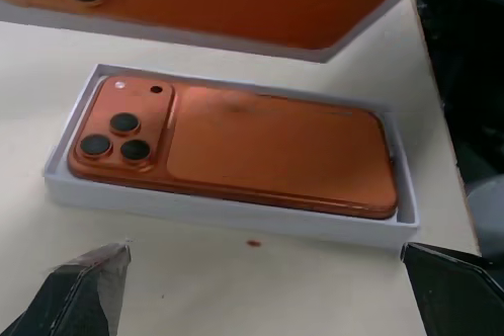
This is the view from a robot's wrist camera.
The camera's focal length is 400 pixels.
Plotting raw top-origin pixel (x, y) centers on a standard y-up chart, which point sits nearer the chart's top, the phone or the lid?
The lid.
Two claims: the phone is to the left of the lid, or the phone is to the right of the lid, from the camera's view. Which direction appears in the false claim: left or right?
Right.
First claim: the lid is not nearer the camera than the phone. Second claim: the phone is not nearer the camera than the lid. Which is accurate, the first claim or the second claim?
The second claim.
If a robot asked for the rightmost of the phone and the lid picked the phone, did it make a mistake?
Yes.
Would the phone need a longer hook than the lid to pull it in to the camera?
Yes.
